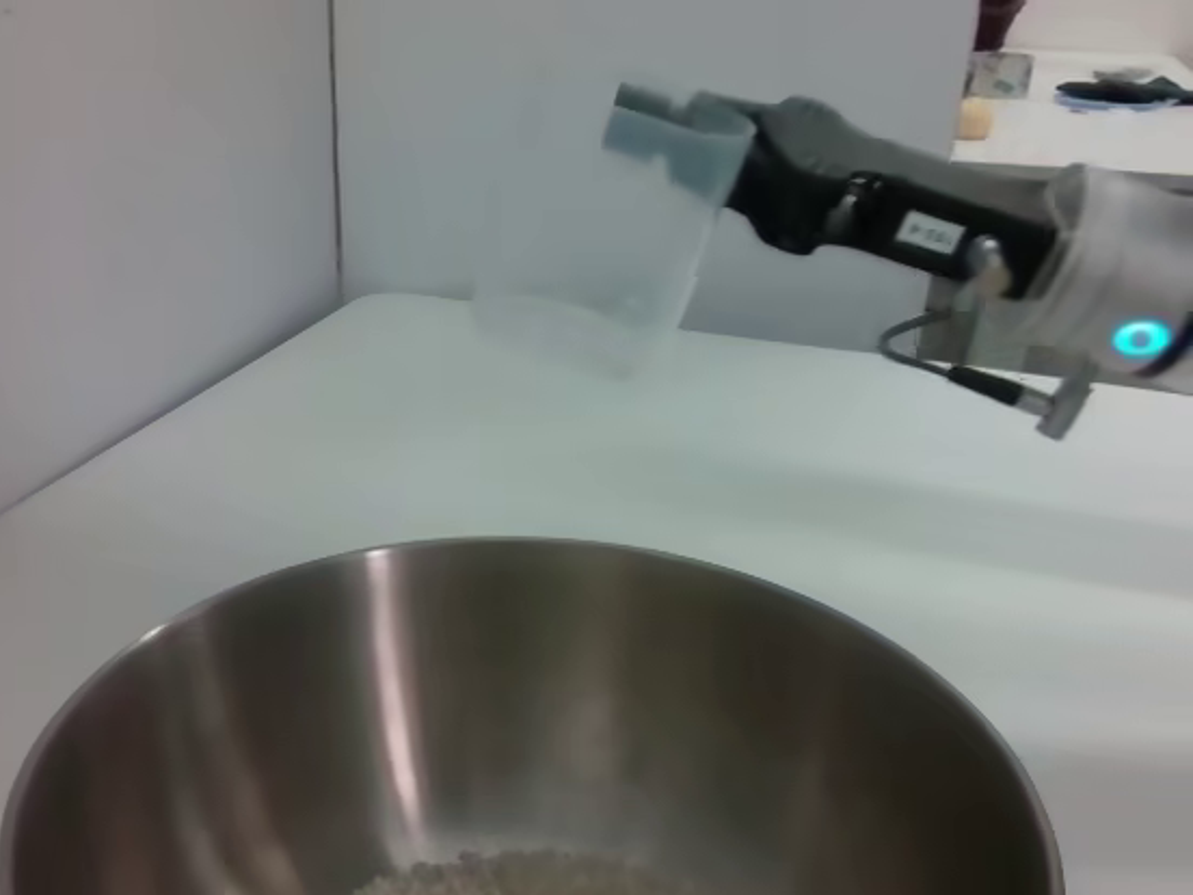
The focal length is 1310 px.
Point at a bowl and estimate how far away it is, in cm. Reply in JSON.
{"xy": [521, 736], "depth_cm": 39.7}
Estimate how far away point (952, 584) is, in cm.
54.6
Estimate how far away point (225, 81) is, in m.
0.718
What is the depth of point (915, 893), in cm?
31.6
